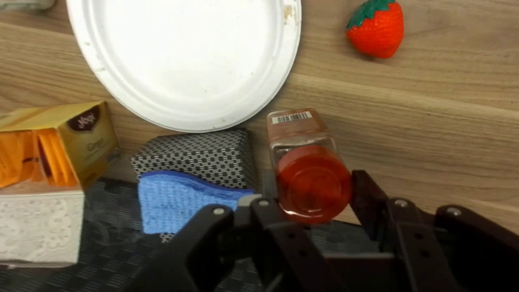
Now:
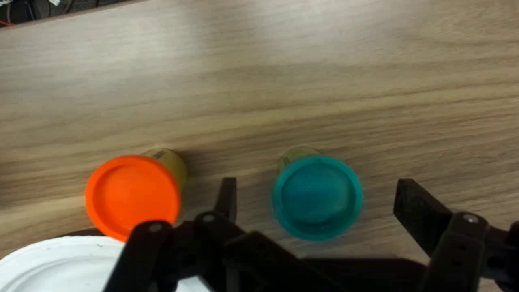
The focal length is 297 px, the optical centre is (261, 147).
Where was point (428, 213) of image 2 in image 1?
on the gripper
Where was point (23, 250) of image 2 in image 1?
out of view
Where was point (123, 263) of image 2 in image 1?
on the gripper
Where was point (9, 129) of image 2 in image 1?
out of view
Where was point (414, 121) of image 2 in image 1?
out of view
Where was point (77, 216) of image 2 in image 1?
out of view
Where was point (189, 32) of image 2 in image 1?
out of view
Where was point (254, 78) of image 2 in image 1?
out of view
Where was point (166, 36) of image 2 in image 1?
out of view
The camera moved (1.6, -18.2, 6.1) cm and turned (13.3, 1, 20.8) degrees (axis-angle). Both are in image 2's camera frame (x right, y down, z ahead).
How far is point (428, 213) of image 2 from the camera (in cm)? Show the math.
Same point in image 1: it moves with the camera, so can't triangulate
Estimated depth ≈ 12.9 cm
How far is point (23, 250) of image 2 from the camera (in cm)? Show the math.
Same point in image 1: out of view, so can't triangulate
Estimated depth ≈ 20.4 cm
